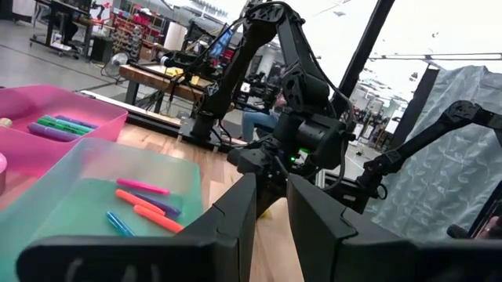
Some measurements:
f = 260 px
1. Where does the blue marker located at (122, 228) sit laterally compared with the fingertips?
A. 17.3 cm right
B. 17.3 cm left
B
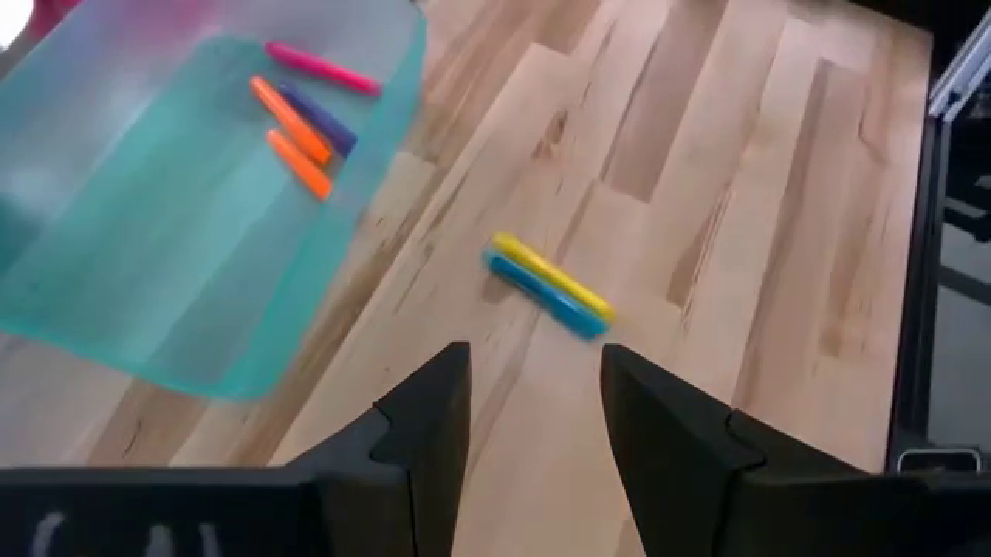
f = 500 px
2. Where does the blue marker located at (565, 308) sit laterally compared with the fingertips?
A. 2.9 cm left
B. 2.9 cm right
B
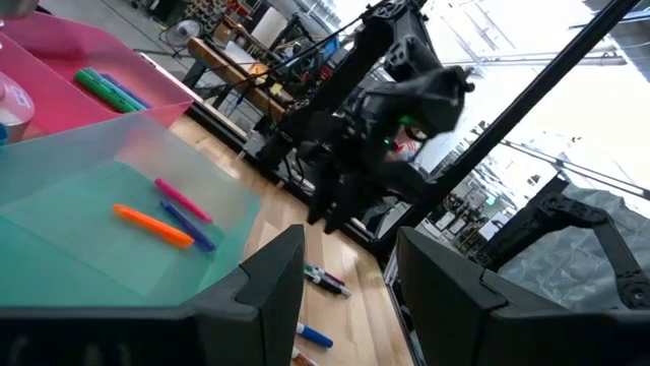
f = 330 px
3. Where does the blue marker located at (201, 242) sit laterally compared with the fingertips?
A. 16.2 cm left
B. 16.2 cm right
A
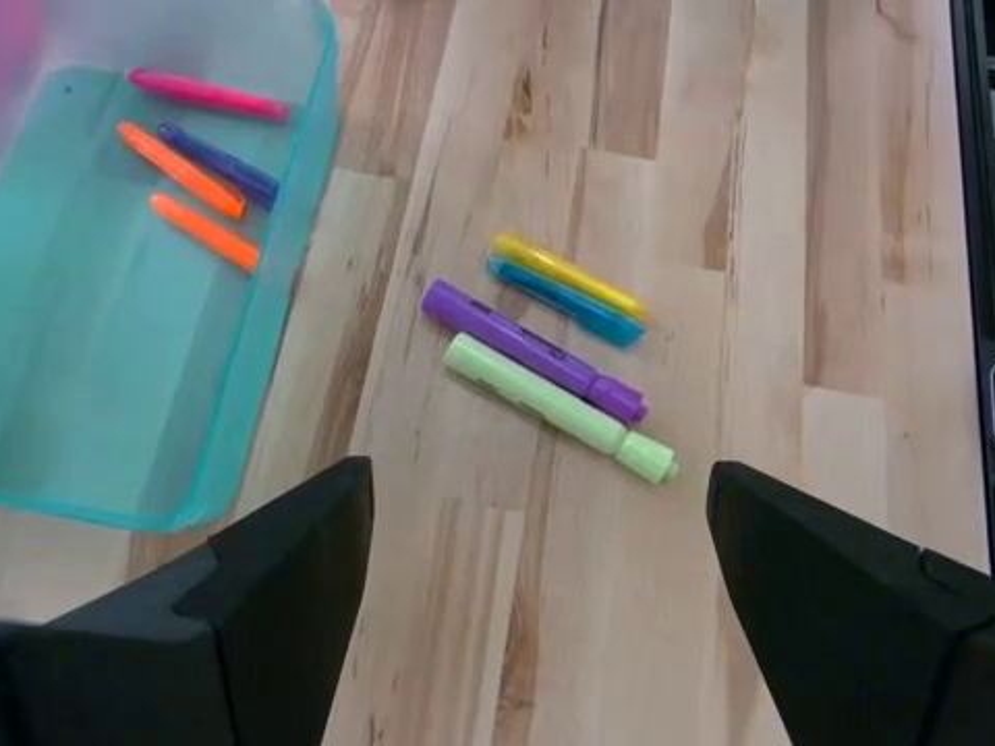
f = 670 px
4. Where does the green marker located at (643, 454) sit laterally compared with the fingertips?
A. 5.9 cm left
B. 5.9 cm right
B
